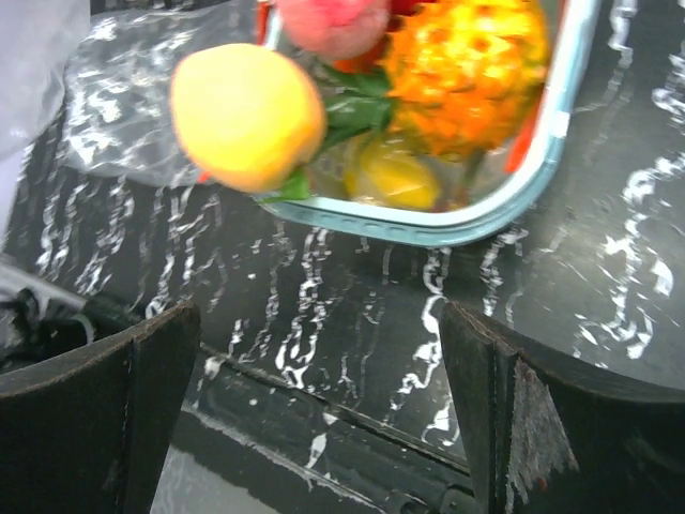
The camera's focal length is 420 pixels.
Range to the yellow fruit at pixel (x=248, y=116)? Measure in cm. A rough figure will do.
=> About 21 cm
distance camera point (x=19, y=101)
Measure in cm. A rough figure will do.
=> About 69 cm
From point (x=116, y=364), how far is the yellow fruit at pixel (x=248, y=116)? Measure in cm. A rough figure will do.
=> About 15 cm
